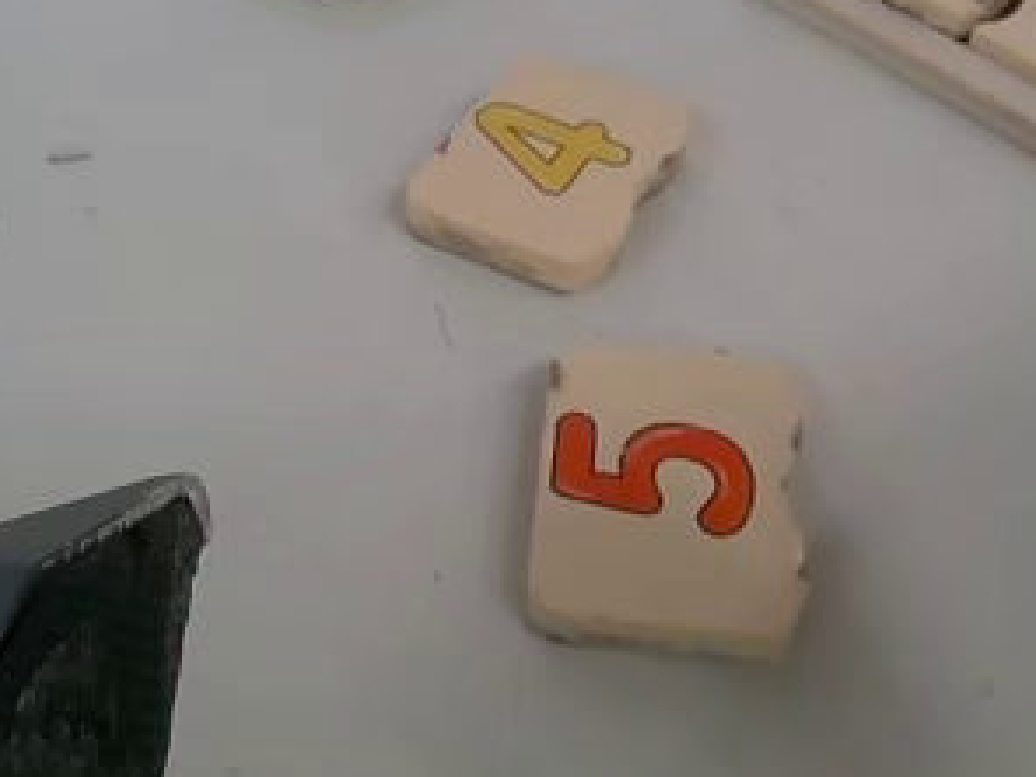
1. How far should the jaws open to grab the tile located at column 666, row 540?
26 millimetres, roughly.
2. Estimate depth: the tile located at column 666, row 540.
Somewhere near 137 millimetres.
